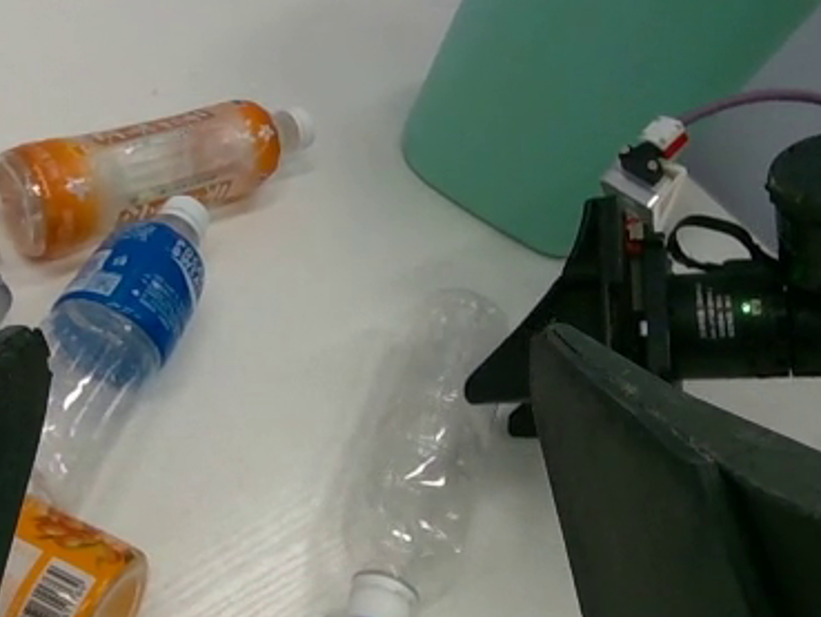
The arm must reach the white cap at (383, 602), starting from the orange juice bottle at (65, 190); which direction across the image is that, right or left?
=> right
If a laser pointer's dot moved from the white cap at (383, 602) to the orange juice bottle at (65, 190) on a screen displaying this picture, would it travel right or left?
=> left
